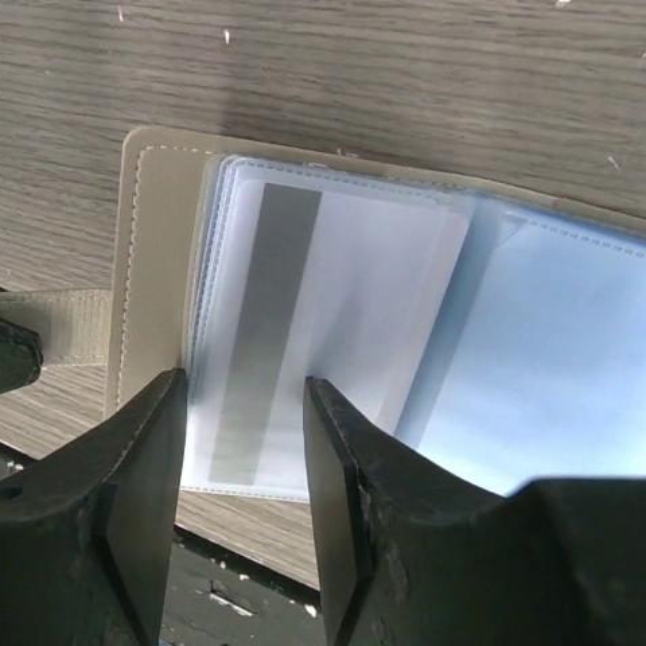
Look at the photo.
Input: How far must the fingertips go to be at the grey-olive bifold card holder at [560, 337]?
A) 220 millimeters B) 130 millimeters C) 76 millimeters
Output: C
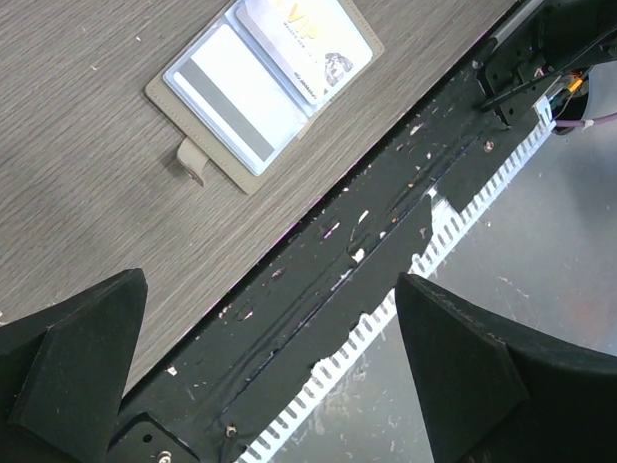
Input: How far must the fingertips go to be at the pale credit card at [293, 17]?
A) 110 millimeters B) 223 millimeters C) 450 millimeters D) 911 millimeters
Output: B
